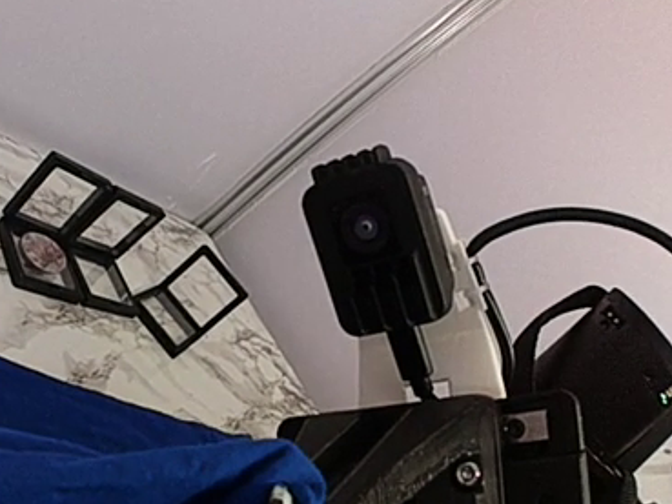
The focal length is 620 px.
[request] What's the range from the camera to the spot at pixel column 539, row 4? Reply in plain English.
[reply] Estimated at 86.1 cm.
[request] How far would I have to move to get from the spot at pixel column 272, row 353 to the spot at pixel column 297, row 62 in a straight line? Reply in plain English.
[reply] roughly 38.9 cm
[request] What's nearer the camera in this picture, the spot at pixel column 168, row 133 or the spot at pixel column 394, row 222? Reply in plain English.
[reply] Pretty sure it's the spot at pixel column 394, row 222.
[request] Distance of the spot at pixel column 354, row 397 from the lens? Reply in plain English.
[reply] Depth: 81.0 cm.
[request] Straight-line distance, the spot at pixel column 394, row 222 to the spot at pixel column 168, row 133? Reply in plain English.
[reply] 63.9 cm or so.
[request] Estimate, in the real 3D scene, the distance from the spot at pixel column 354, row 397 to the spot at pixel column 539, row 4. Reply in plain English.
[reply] roughly 64.6 cm
